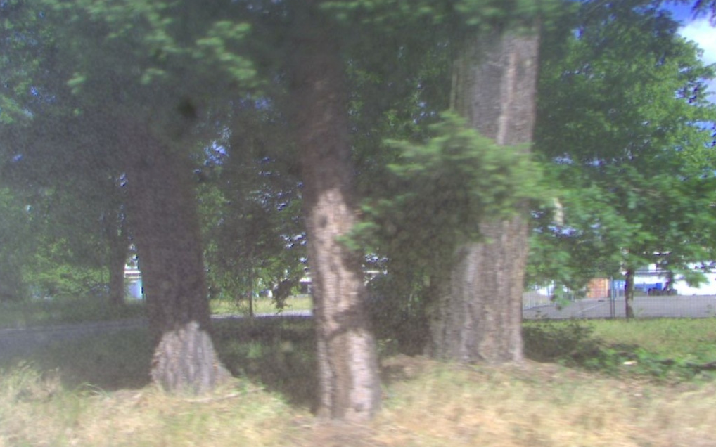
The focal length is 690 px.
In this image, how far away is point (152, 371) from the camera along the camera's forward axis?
26.2ft

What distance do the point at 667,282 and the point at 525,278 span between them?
301 cm

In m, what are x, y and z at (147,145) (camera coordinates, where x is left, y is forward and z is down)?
(2.10, 6.73, -0.76)

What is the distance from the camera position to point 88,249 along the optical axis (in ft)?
120

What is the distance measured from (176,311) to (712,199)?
239 inches

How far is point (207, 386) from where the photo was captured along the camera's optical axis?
21.9ft

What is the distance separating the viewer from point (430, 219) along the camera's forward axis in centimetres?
576

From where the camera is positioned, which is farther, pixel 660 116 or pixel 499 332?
pixel 660 116

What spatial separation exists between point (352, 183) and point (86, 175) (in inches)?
162

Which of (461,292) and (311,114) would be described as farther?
(461,292)

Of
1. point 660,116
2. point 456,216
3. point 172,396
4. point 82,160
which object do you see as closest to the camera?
point 456,216

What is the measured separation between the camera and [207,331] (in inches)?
266

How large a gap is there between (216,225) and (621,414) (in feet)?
62.8

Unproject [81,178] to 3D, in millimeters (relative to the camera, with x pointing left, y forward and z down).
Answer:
(3601, 8697, -581)

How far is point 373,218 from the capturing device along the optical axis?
580cm

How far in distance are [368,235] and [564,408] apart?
2148 millimetres

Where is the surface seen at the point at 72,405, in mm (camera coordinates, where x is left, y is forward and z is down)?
(2830, 6458, 1735)

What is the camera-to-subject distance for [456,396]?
240 inches

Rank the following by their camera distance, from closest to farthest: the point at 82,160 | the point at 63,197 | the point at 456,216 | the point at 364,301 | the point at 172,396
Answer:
1. the point at 456,216
2. the point at 364,301
3. the point at 172,396
4. the point at 82,160
5. the point at 63,197

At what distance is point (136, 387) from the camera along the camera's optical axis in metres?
7.18

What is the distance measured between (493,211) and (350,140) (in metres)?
1.37

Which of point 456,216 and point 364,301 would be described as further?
point 364,301

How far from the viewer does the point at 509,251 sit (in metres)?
7.61
